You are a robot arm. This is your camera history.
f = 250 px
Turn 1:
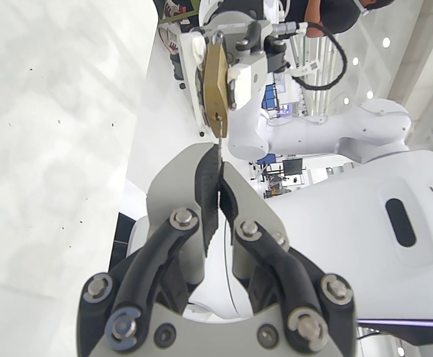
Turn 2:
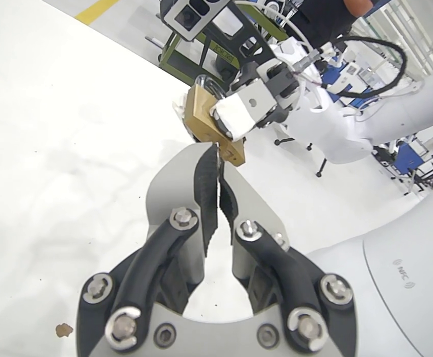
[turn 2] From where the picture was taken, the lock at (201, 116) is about 12.7 centimeters away.
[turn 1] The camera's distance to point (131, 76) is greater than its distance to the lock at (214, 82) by 32.1 centimeters.
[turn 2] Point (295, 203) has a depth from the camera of 209.0 centimeters.
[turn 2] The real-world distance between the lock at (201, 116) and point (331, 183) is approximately 321.7 centimeters.
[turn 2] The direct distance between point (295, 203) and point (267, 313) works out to 213.6 centimeters.
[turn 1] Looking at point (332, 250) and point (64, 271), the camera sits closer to point (64, 271).
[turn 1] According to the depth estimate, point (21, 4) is 23.9 centimeters from the camera.
